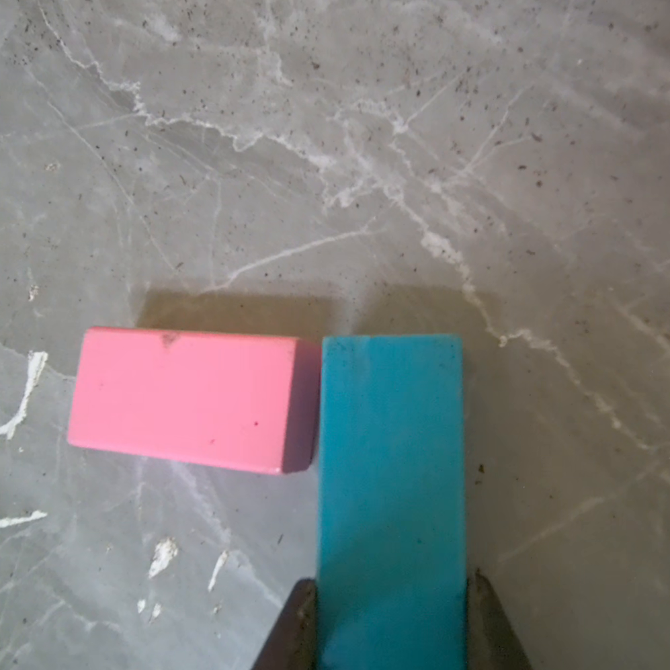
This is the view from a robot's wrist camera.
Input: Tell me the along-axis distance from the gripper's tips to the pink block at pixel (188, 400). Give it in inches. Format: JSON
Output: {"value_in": 1.0}
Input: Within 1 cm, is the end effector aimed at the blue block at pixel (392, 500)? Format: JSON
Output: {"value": false}
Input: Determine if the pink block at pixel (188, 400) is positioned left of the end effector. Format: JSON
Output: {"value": true}
